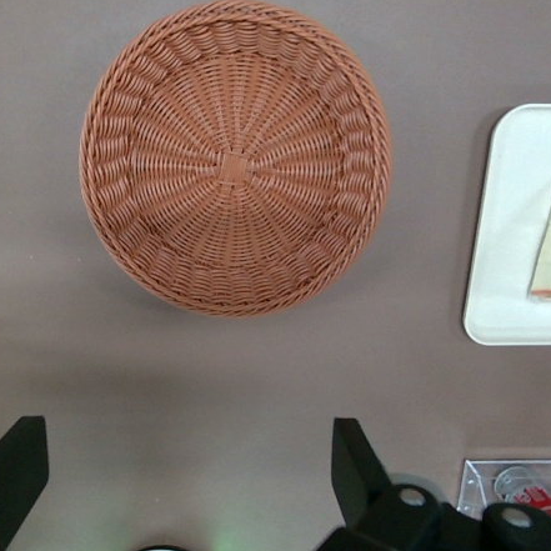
end effector centering move for the round reddish-brown basket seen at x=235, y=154:
Right by 2.0 centimetres; up by 11.3 centimetres.
the round reddish-brown basket distance from viewpoint:
48.8 centimetres.
